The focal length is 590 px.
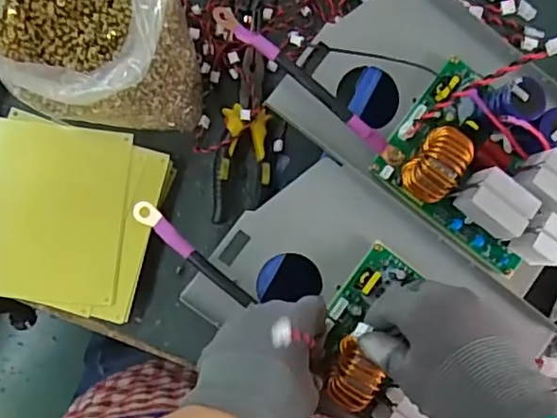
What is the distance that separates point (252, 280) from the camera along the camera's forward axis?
0.478 m

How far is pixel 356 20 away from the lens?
19.47 inches

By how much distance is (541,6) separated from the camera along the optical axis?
610mm

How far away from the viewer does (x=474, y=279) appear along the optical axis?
0.485m

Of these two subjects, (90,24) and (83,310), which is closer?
(90,24)

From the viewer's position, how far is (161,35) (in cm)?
45.8

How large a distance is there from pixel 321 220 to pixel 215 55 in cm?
19.2

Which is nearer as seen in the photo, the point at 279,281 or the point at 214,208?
the point at 279,281

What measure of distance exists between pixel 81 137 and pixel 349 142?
0.235m

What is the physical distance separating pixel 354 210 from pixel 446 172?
3.41 inches

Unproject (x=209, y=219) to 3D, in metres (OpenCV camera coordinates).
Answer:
(-0.064, 0.010, 0.548)

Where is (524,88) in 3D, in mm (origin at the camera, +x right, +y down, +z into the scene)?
(186, -91, 442)

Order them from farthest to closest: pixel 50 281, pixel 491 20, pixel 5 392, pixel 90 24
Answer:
pixel 5 392
pixel 491 20
pixel 50 281
pixel 90 24

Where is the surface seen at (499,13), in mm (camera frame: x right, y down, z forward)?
(224, -198, 595)

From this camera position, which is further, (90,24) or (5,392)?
(5,392)

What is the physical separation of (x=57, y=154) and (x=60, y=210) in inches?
1.94

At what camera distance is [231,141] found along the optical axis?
1.775ft

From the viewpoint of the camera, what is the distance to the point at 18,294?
0.510 meters

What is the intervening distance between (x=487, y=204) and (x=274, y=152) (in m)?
0.218

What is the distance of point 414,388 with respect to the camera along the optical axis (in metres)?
0.344

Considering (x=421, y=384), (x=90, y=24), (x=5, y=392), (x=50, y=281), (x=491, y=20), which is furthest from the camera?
(x=5, y=392)

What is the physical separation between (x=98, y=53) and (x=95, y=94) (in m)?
0.048

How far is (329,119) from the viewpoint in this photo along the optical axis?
0.489 metres
